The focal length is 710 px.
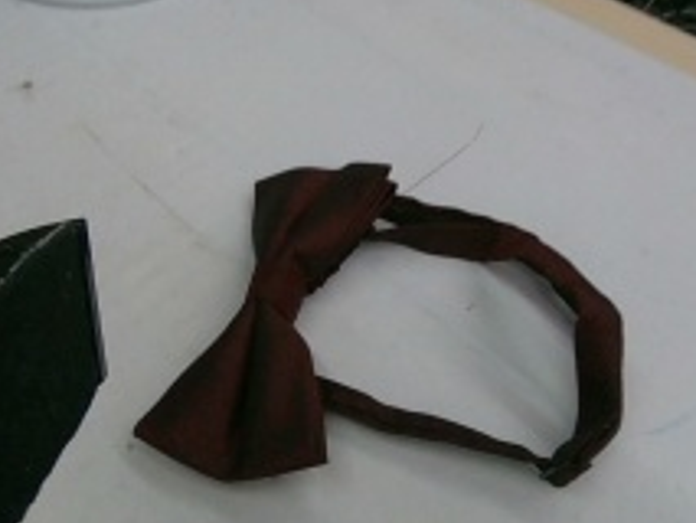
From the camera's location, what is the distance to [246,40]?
0.355 meters

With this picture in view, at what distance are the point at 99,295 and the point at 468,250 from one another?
133 millimetres

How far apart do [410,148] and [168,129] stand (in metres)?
0.106

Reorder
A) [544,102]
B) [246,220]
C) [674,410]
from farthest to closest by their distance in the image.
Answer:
[544,102]
[246,220]
[674,410]

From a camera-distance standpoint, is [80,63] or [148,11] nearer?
[80,63]

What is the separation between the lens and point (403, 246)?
26.9 cm

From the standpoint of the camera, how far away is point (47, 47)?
13.60 inches

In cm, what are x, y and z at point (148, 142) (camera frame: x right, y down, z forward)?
(-8.5, -5.1, 30.3)

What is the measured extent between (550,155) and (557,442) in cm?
13.4

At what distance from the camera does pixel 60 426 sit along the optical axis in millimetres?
85

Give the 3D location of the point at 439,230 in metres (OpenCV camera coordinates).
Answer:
(0.034, -0.012, 0.262)

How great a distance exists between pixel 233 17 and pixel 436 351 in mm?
223

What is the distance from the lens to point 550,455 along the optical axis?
216 mm

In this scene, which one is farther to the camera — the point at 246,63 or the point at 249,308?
the point at 246,63

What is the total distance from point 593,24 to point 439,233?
0.675ft

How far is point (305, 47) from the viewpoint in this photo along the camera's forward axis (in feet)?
1.154

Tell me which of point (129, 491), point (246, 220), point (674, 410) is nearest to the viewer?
point (129, 491)

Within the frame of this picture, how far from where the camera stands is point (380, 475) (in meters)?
0.212

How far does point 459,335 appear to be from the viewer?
0.244 metres

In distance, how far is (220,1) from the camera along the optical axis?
377 mm

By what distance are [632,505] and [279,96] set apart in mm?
219

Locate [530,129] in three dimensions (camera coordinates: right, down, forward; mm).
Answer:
(82, -60, 315)

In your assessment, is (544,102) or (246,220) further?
(544,102)
